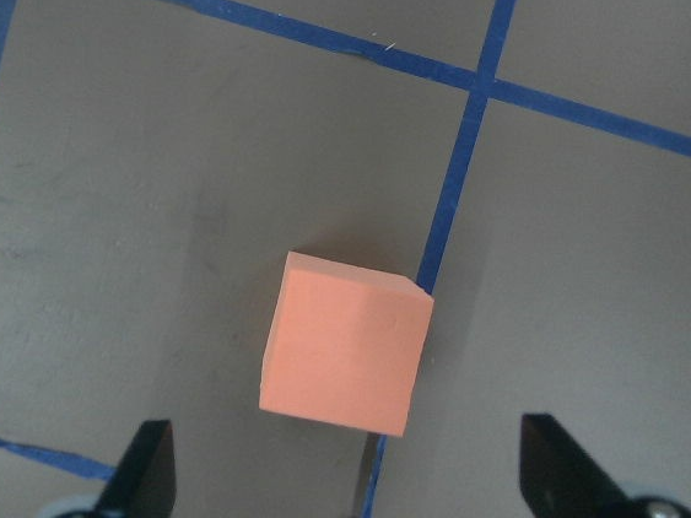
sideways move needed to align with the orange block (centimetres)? right: 0.8
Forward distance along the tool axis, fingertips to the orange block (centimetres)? 7.3
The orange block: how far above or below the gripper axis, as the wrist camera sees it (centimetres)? up: 1.0
